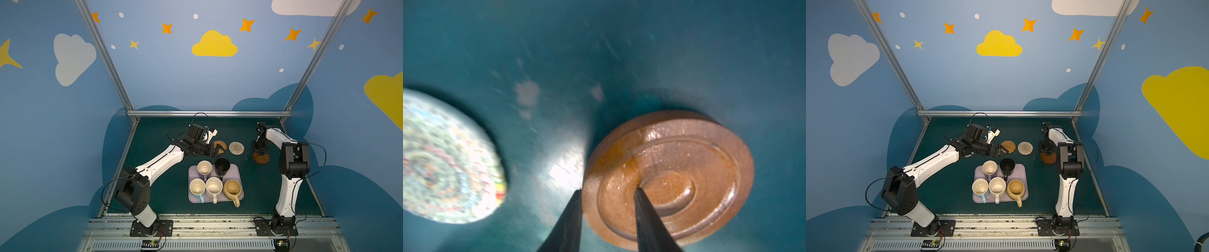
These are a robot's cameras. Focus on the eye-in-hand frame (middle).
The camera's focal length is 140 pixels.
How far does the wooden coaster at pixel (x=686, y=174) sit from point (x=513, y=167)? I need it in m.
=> Roughly 0.119 meters.
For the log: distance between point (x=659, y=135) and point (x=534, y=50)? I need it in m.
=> Roughly 0.077 meters.
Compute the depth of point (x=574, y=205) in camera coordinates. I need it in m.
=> Roughly 0.076 meters.
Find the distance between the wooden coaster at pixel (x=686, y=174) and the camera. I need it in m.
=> Roughly 0.086 meters.
